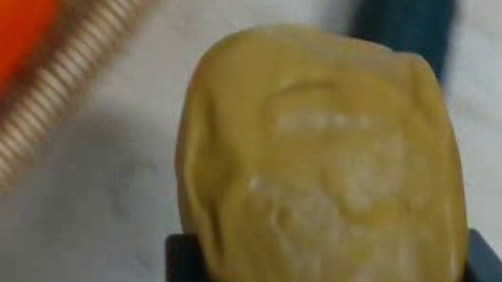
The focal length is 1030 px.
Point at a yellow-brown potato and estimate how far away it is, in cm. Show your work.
Location: (318, 161)
Endpoints: (197, 235), (466, 235)
Apparent size = 466 - 197 = 269 px
Actual size ~ 4.6 cm
Distance from the camera = focal length * actual size / apparent size = 1030 * 4.6 / 269 = 17.6 cm
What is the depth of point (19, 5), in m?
0.31
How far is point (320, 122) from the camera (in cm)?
17.8
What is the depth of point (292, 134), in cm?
17.7
